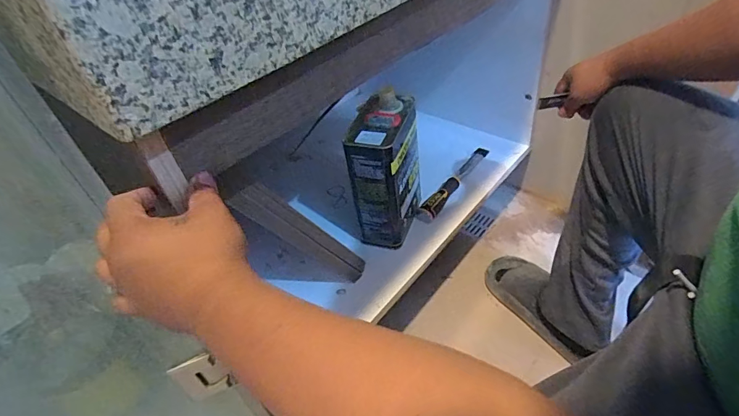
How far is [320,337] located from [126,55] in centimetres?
20.7

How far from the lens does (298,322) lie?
26.1cm

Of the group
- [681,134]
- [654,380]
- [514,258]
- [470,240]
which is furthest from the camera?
[470,240]

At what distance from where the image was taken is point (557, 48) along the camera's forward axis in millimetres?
885

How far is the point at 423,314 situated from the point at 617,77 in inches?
23.50

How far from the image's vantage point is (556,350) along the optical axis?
81.5 centimetres

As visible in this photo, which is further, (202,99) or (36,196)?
(36,196)

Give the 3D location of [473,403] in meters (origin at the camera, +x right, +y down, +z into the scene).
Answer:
(0.051, 0.095, 0.205)

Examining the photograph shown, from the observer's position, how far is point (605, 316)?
709 mm

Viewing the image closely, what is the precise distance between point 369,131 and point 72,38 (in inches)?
19.71

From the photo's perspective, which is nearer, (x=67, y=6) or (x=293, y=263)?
(x=67, y=6)

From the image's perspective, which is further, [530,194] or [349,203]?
[530,194]

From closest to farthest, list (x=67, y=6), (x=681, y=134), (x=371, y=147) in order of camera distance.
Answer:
(x=67, y=6), (x=681, y=134), (x=371, y=147)

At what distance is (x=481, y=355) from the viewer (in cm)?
83.3

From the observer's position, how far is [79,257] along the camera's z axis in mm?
796

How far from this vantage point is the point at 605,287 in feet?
2.278

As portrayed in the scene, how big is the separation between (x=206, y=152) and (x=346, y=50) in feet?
0.581

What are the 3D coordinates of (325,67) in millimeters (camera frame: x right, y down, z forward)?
(-43, -143, 429)

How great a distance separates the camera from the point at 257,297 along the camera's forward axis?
0.278 metres

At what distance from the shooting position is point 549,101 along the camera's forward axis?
657 mm

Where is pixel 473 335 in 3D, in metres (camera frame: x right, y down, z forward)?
(0.218, 0.263, 0.866)

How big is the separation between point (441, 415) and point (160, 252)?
20.4 centimetres

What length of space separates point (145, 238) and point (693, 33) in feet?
1.849
